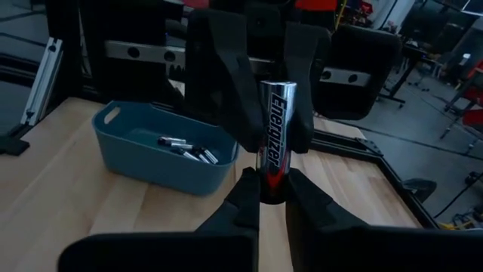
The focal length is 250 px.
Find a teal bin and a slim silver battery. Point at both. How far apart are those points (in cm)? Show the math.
Teal bin: pixel (141, 159), depth ≈ 33.3 cm
Slim silver battery: pixel (277, 91), depth ≈ 9.1 cm
Gap across the image ≈ 15.8 cm
Depth gap = 33.3 - 9.1 = 24.2 cm
Straight-line distance = √(gap across the image² + depth gap²) = √(15.8² + 24.2²) = 28.9 cm
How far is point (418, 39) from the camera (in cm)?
354.2
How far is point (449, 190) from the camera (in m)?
2.355
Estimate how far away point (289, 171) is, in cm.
10.0
